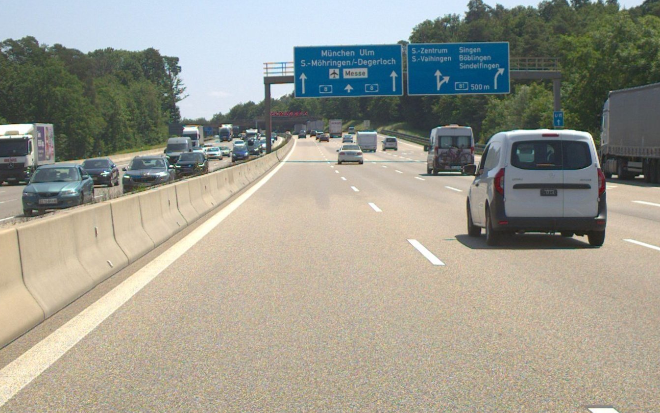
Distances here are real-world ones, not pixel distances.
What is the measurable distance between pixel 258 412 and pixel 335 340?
3.72 meters

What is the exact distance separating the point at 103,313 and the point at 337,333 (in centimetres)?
261

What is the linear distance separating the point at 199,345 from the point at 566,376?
313 centimetres

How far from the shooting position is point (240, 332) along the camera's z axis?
14.0m

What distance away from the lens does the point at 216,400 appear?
33.6ft

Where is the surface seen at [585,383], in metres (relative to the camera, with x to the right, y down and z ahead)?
(1.66, 1.14, 10.96)

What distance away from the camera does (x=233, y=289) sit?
714 inches

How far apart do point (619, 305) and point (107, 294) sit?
520 centimetres

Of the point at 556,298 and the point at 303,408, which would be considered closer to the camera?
the point at 303,408

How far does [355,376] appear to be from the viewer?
1132 cm

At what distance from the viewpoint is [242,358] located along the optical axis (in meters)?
12.1

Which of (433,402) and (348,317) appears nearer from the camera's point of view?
(433,402)

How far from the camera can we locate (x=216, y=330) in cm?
1404

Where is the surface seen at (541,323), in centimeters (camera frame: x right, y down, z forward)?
(184, 101, 1467)

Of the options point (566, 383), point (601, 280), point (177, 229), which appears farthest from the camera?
point (177, 229)

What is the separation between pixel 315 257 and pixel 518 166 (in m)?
3.72

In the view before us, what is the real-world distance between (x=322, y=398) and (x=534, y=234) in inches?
557

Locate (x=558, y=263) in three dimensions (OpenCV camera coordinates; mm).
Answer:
(2992, 739, 22042)

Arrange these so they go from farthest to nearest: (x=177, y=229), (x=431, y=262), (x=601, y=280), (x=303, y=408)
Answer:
(x=177, y=229)
(x=431, y=262)
(x=601, y=280)
(x=303, y=408)

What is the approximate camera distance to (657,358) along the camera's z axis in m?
12.3

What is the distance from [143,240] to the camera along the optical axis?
894 inches

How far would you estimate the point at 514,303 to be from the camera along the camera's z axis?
1643 cm

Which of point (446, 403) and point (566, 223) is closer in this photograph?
point (446, 403)
